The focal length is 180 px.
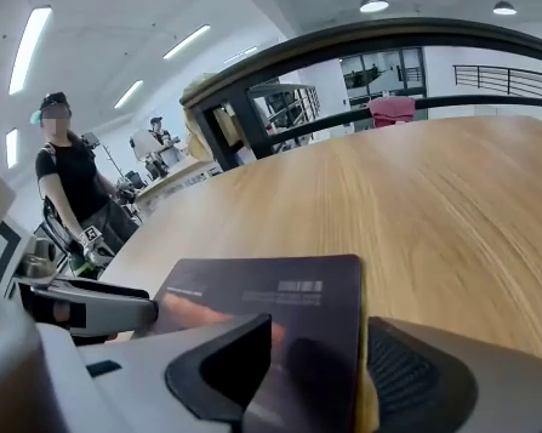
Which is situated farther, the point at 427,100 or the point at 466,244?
the point at 427,100

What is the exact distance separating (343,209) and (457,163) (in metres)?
0.175

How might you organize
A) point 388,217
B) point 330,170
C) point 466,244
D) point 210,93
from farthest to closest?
point 210,93
point 330,170
point 388,217
point 466,244

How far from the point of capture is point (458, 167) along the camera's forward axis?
149 mm

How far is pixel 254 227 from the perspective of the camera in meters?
0.230

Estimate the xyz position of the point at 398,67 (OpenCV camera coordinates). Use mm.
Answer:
(3550, -4728, 3848)

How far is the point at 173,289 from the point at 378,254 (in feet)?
0.724

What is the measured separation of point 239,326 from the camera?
0.254 ft

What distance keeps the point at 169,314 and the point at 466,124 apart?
0.591m

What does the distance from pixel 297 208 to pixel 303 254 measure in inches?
3.03

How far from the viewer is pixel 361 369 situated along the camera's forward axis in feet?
0.237

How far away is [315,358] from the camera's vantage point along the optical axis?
3.46 inches

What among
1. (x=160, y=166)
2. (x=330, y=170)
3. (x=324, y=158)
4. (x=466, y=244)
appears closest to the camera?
(x=466, y=244)

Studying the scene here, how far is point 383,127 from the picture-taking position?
34.0 centimetres

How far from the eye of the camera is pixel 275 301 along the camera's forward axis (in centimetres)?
13.3

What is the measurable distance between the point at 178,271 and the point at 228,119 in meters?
0.591

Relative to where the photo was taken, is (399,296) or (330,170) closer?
(399,296)

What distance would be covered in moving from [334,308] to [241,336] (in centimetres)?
6.6

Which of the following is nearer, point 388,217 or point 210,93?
point 388,217

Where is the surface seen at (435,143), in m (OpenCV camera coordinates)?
(0.258, -0.127, 0.210)

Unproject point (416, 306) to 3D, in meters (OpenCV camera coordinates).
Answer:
(0.087, 0.055, 0.081)

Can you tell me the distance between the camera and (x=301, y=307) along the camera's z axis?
119 mm

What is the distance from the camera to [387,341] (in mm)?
57
